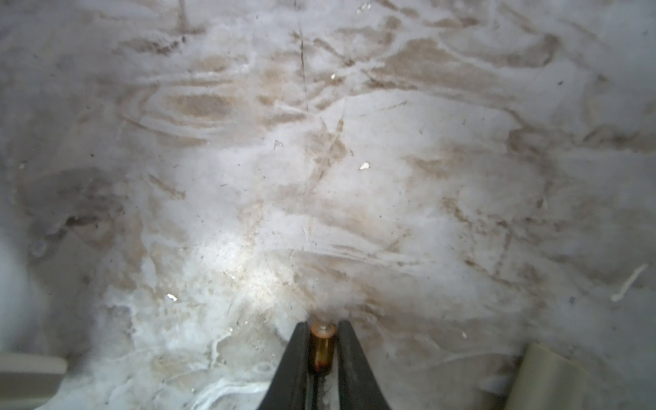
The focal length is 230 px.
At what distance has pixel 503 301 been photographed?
93mm

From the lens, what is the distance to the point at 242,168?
0.10 metres

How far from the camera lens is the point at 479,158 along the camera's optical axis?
92 mm

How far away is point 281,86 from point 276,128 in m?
0.02

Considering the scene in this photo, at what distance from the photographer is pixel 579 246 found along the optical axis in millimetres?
90

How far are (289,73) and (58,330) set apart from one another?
0.15 metres

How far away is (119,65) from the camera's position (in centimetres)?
10.0

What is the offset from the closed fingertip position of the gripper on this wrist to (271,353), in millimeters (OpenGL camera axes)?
(-21, -11, -6)

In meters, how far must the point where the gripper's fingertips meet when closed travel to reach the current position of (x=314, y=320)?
0.006

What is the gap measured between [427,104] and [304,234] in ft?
0.23

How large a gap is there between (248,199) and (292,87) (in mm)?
47

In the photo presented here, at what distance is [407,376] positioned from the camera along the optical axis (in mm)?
96

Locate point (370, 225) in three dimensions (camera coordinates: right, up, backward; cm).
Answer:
(2.0, -0.9, -9.5)

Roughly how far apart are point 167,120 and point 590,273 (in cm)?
18.3

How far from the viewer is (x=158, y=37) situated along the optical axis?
0.324 feet

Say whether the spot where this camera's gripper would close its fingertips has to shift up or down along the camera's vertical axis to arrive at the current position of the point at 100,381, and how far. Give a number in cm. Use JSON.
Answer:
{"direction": "down", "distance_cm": 2.7}

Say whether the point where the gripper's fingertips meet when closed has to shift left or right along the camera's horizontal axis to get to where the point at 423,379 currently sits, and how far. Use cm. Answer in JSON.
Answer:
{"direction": "right", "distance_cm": 4.3}

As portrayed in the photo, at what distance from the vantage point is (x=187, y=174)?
0.10 metres

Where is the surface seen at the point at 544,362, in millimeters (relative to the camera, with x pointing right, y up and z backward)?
(87, -58, -90)

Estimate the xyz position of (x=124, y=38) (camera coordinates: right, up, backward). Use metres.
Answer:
(-0.086, 0.067, -0.100)

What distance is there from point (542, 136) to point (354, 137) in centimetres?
7.3

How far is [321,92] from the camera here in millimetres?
95
